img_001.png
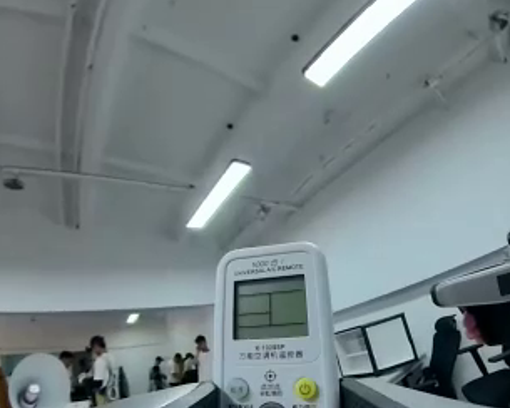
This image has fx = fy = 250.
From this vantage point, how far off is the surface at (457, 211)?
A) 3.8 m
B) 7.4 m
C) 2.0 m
C

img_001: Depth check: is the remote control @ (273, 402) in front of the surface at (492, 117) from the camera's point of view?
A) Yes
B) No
A

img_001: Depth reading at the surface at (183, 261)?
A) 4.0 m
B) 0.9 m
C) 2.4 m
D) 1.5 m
A

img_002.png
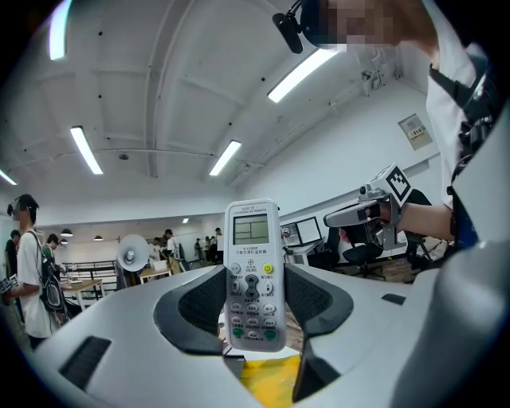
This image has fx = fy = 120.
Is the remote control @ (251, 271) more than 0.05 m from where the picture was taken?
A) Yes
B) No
A

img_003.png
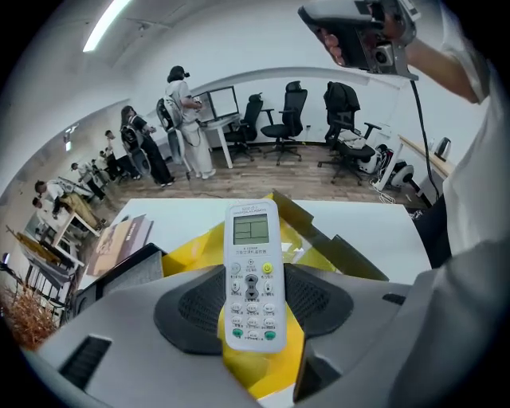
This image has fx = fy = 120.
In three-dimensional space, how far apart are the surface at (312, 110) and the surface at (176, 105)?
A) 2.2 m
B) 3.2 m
A

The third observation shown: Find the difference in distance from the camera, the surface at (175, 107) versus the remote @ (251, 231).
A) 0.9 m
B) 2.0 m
A

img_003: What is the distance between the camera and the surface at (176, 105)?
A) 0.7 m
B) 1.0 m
B

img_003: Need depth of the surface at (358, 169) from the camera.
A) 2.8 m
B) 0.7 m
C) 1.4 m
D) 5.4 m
C

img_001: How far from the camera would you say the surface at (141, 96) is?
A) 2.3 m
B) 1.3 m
A

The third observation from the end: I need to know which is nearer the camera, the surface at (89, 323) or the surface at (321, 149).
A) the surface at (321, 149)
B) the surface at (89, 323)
A

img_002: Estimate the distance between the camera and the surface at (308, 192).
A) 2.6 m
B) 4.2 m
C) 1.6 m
A

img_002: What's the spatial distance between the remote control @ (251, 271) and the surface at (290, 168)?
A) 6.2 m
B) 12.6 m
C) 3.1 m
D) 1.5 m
C

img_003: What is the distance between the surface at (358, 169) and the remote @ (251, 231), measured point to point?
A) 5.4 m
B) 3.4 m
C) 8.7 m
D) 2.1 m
D

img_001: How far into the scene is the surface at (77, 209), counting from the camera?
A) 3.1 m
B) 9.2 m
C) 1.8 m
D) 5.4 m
A

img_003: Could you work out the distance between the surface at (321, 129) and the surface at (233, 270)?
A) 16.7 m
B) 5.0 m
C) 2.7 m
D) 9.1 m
C

